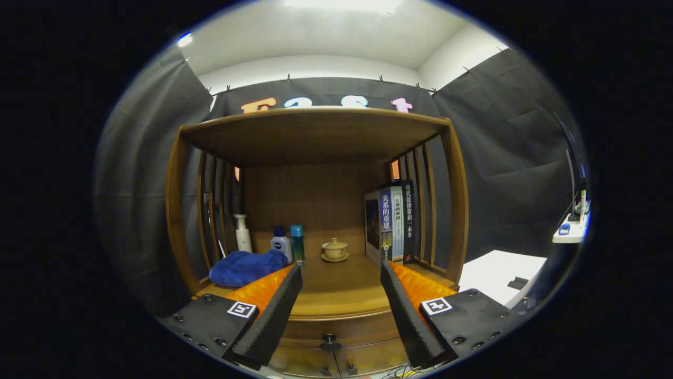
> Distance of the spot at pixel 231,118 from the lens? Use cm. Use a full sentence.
Seen from the camera, the spot at pixel 231,118 lies at a depth of 22.3 centimeters.
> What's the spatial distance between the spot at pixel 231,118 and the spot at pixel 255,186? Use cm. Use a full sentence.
Going straight from the spot at pixel 231,118 to the spot at pixel 255,186 covers 38.1 centimeters.
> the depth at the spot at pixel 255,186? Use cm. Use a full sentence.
Looking through the camera, the spot at pixel 255,186 is about 56.6 centimeters away.
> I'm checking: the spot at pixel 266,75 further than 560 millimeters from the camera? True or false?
True
